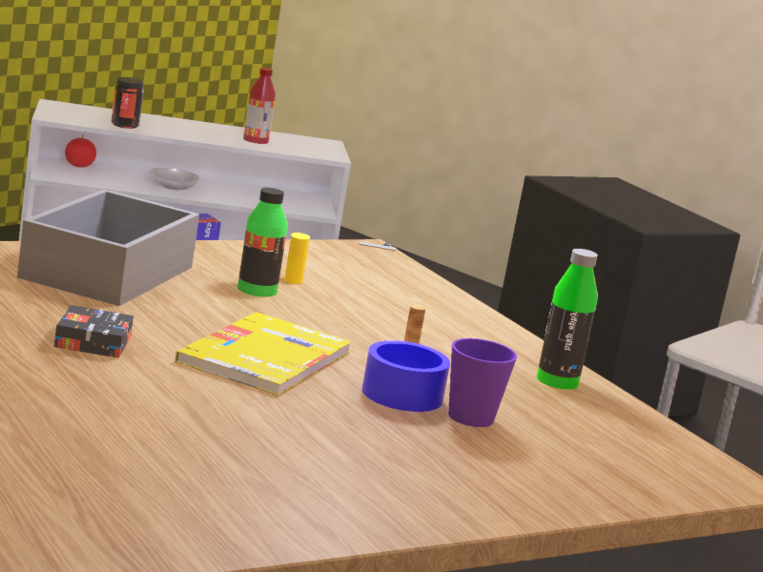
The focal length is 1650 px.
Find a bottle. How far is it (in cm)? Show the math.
Pixel: (263, 246)
Opposite edges: (256, 296), (272, 188)
Size in pixels = √((272 - 256)² + (296 - 188)²) = 109 px
True size ≈ 14.0 cm
Depth = focal length × true size / size in pixels = 1650 × 14.0 / 109 = 211.9 cm
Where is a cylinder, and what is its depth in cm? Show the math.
Pixel: (297, 258)
Opposite edges: (292, 283), (300, 233)
Size in pixels = √((300 - 292)² + (283 - 233)²) = 51 px
True size ≈ 6.9 cm
Depth = focal length × true size / size in pixels = 1650 × 6.9 / 51 = 223.2 cm
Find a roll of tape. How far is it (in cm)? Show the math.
Pixel: (405, 376)
Opposite edges: (366, 369), (445, 383)
Size in pixels = √((445 - 366)² + (383 - 369)²) = 80 px
True size ≈ 9.0 cm
Depth = focal length × true size / size in pixels = 1650 × 9.0 / 80 = 185.6 cm
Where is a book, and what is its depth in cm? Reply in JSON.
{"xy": [264, 353], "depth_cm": 188.7}
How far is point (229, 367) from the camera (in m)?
1.825
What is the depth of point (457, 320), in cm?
216.4
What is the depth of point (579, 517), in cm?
163.6
